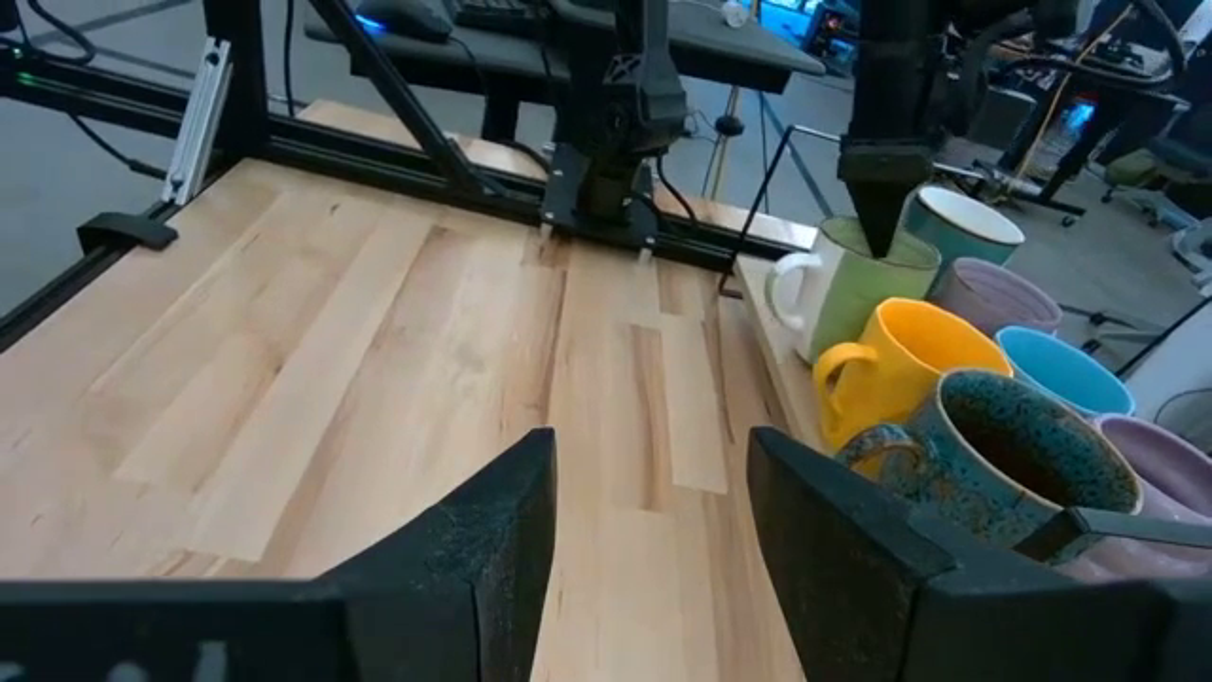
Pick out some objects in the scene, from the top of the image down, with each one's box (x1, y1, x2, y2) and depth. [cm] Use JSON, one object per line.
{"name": "black office chair", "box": [1119, 102, 1212, 296], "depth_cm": 418.6}
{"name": "purple mug", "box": [928, 258, 1062, 337], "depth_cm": 46.7}
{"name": "yellow mug", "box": [812, 297, 1011, 451], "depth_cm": 41.7}
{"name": "light blue mug", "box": [996, 326, 1136, 419], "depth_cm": 42.5}
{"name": "blue speckled mug", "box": [837, 369, 1142, 547], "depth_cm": 35.2}
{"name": "purple mug", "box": [1059, 415, 1212, 582], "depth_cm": 34.4}

